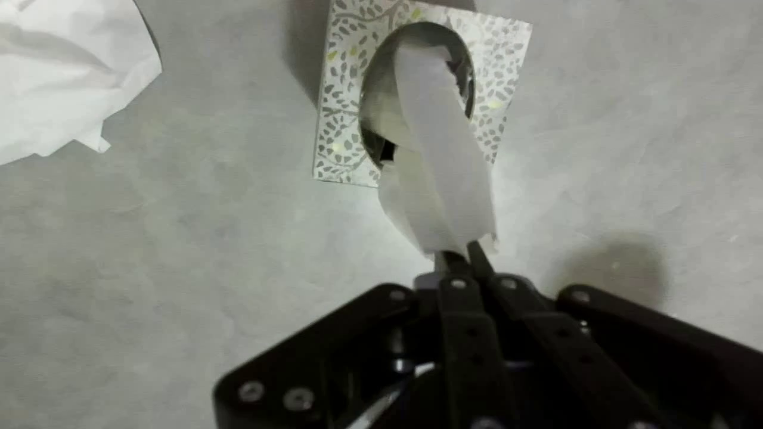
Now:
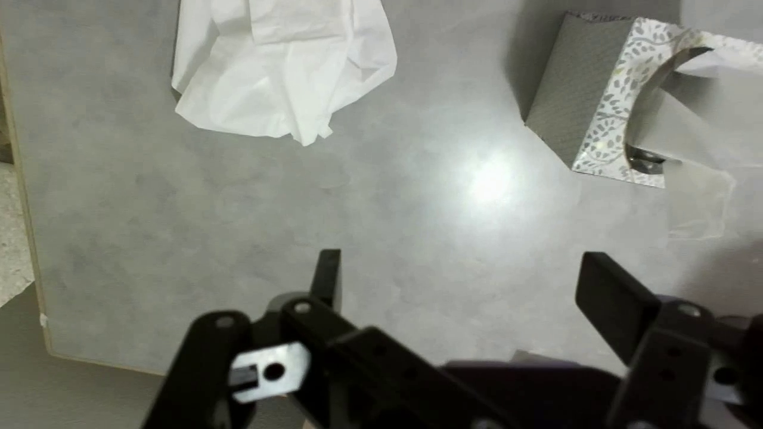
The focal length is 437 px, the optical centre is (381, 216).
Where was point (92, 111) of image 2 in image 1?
out of view
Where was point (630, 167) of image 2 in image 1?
[380, 171]
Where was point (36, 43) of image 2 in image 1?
out of view
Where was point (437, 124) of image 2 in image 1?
[228, 132]
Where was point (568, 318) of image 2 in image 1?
hidden
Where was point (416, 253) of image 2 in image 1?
[241, 279]
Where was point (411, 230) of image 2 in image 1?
[228, 254]
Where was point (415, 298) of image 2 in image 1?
[252, 329]
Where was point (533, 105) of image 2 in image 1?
hidden
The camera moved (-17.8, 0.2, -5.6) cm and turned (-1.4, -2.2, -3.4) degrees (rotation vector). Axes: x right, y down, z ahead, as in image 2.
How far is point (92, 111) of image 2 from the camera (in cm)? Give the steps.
Match in image 1: out of view, so can't triangulate
Depth ≈ 47.3 cm
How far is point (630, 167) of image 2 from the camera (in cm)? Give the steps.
Match in image 1: (380, 171)
Lens distortion: small
With the camera's turn undone = (380, 171) rotated by (1.4, 2.2, 3.4) degrees = (400, 161)
Parallax in x = 400 - 630 = -230 px
Pixels from centre = 400 - 381 = 19 px
Depth = (focal length * move right - pixels from centre * move ahead) / parallax = (437 * (-17.8) - 19 * (-5.6)) / (-230) = (-7778.6 - (-106.4)) / (-230) = -7672.2 / (-230) = 33.4 cm
